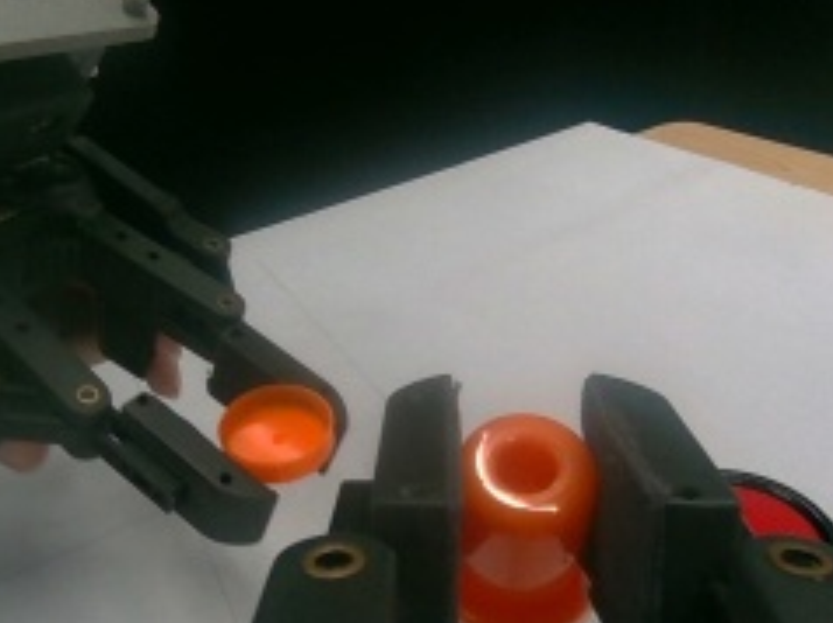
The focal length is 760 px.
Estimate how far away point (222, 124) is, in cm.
61.3
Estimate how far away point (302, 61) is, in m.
0.644
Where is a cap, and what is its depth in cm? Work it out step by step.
Position in the image: (278, 432)
Endpoints: (222, 444), (335, 422)
Apparent span = √((335 - 222)² + (444 - 422)²) = 115 px
True span ≈ 2.6 cm
Depth = focal length · true span / apparent span = 760 · 2.6 / 115 = 17.2 cm
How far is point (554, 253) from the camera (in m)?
0.428
